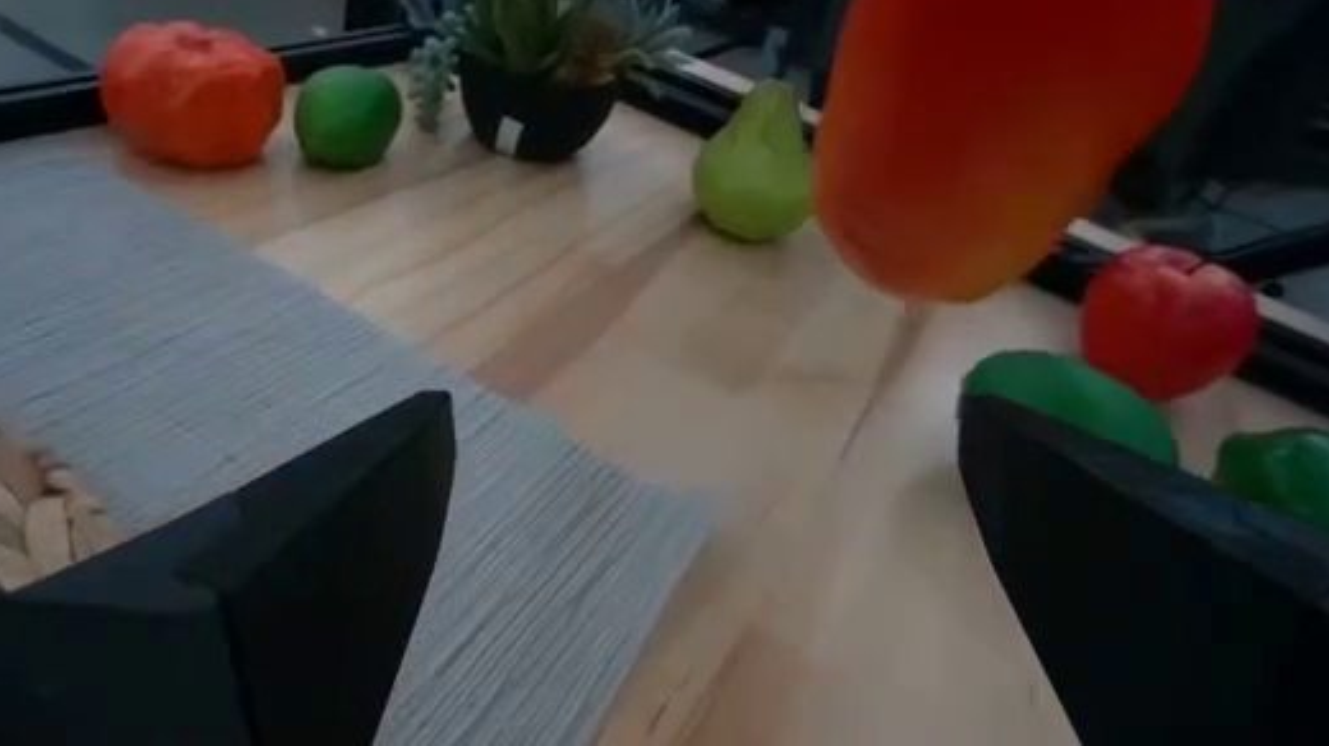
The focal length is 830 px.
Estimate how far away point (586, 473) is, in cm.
29.5
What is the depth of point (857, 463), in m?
0.339
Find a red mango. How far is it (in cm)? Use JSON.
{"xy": [1028, 19], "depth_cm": 12.7}
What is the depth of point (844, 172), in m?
0.163
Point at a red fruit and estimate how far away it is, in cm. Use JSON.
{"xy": [1169, 310], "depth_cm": 41.6}
